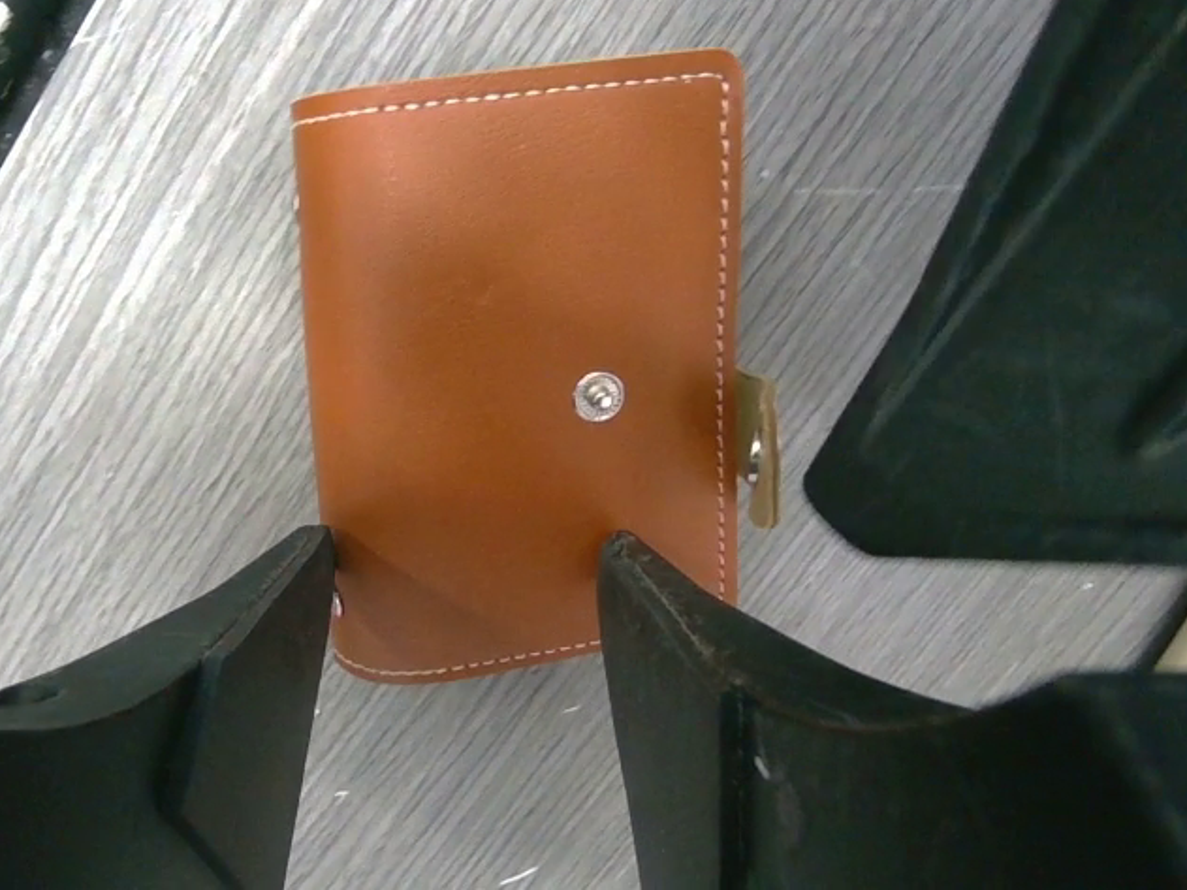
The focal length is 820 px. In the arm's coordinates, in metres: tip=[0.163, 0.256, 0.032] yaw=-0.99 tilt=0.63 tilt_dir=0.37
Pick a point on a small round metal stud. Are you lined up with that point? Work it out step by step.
Small round metal stud: at (599, 390)
Spot straight below the gripper: (458, 546)
Error right in the image ≈ 0.023 m
Error up in the image ≈ 0.030 m
Image right, in the arm's axes = (cos(yaw), sin(yaw)) = (cos(-0.99), sin(-0.99)) = (0.549, -0.836)
Image up, in the arm's axes = (-sin(yaw), cos(yaw)) = (0.836, 0.549)
Move = error right · image right + error up · image up = 0.023 · (0.549, -0.836) + 0.030 · (0.836, 0.549) = (0.038, -0.003) m
New position = tip + move = (0.163, 0.256) + (0.038, -0.003) = (0.201, 0.253) m
Length of the move = √(0.038² + (-0.003)²) = 0.038 m
Lined up (within 0.02 m)? 0.038 ≥ 0.02, so no
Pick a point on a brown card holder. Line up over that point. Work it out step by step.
Brown card holder: at (522, 194)
Spot straight below the gripper: (458, 546)
Error right in the image ≈ 0.009 m
Error up in the image ≈ 0.061 m
Image right, in the arm's axes = (cos(yaw), sin(yaw)) = (cos(-0.99), sin(-0.99)) = (0.549, -0.836)
Image up, in the arm's axes = (-sin(yaw), cos(yaw)) = (0.836, 0.549)
Move = error right · image right + error up · image up = 0.009 · (0.549, -0.836) + 0.061 · (0.836, 0.549) = (0.056, 0.026) m
New position = tip + move = (0.163, 0.256) + (0.056, 0.026) = (0.219, 0.282) m
Length of the move = √(0.056² + 0.026²) = 0.062 m
Lined up to begin with (within 0.02 m)? 0.062 ≥ 0.02, so no
